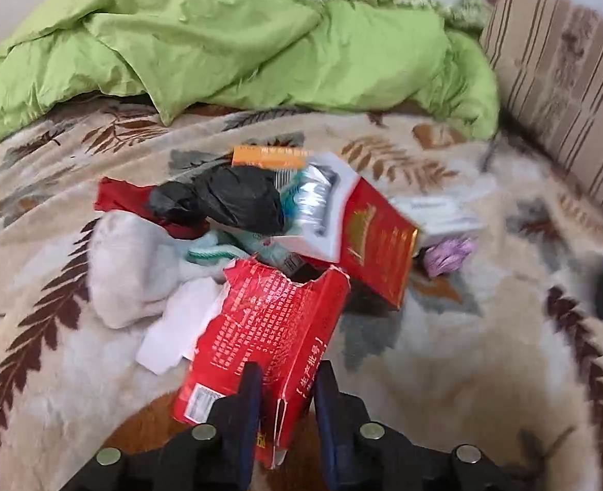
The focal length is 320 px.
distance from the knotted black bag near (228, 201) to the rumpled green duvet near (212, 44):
35 centimeters
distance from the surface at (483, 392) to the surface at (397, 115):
52 centimeters
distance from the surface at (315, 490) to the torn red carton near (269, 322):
7 centimeters
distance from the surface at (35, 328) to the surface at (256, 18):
51 centimeters
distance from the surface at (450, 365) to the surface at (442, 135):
45 centimeters
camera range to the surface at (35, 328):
14 centimeters
